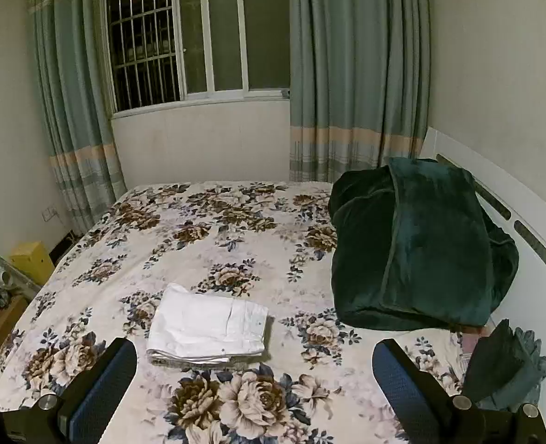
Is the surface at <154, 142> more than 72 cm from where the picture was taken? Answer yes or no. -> yes
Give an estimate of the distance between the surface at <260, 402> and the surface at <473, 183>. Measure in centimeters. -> 103.8 cm
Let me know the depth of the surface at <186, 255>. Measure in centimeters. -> 106.4 cm
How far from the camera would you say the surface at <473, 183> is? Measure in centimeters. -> 89.1 cm
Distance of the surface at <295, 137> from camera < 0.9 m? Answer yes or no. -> no
